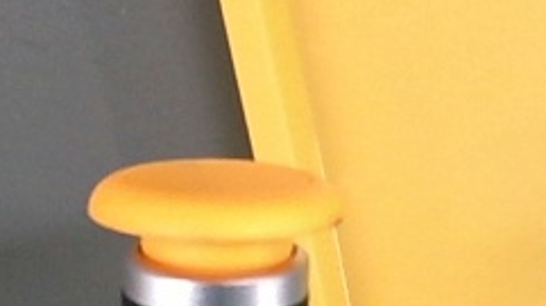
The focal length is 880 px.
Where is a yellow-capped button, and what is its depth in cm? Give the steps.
Pixel: (207, 216)
Edge pixels: (94, 218), (338, 218)
Size in pixels = 338 - 94 = 244 px
Real size ≈ 3.8 cm
Distance from the camera = focal length × real size / size in pixels = 880 × 3.8 / 244 = 13.7 cm
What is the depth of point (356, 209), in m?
0.350
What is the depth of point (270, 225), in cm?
12.8
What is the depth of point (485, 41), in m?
0.342
